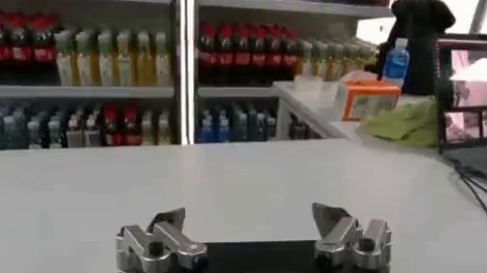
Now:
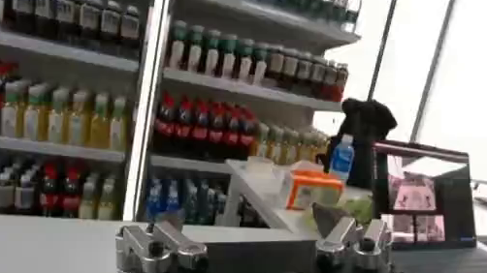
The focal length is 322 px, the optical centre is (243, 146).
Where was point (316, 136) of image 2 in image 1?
[362, 47]
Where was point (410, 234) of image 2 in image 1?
[476, 130]
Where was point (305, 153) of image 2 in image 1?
[352, 66]
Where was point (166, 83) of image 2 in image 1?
[203, 11]
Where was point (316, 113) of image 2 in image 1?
[361, 23]
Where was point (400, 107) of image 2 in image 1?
[456, 3]
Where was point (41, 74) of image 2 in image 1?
[83, 20]
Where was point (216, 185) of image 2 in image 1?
[264, 109]
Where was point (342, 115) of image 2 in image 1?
[392, 20]
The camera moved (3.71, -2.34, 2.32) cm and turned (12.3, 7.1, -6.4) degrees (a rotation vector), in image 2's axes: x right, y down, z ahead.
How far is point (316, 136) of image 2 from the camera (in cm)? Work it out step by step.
Same point in image 1: (362, 47)
Lens distortion: small
Corrected for the turn = (362, 47) rotated by (-12.3, -7.1, 6.4) degrees = (321, 132)
Shift in x = 321 - 316 = 5 px, too small to triangulate
Depth ≈ 154.3 cm
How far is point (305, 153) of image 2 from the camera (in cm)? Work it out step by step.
Same point in image 1: (352, 66)
Lens distortion: small
Corrected for the turn = (352, 66) rotated by (-12.3, -7.1, 6.4) degrees = (311, 148)
Shift in x = 311 - 305 = 6 px, too small to triangulate
Depth ≈ 150.6 cm
